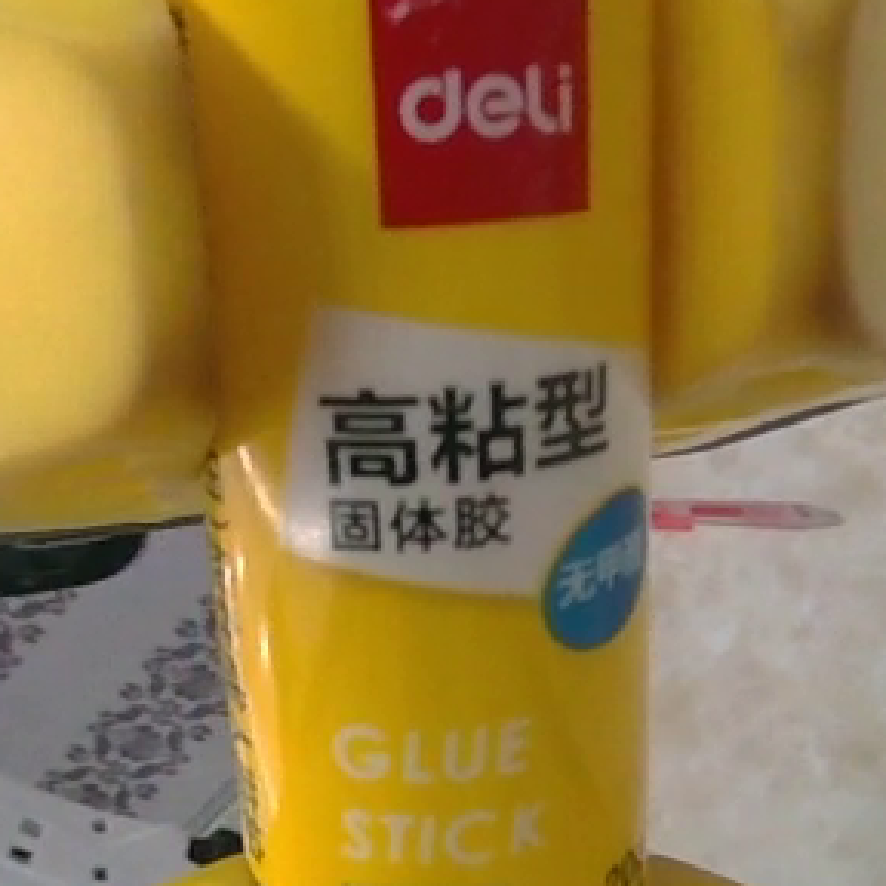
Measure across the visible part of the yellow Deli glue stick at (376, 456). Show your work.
Physical span ≈ 2.3 cm
Edge pixels: (216, 466), (649, 441)
Span in pixels = sqrt((649 - 216)^2 + (466 - 441)^2) = 434 px
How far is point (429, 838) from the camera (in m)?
0.064
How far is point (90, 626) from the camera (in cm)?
76.2
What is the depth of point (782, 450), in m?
0.581
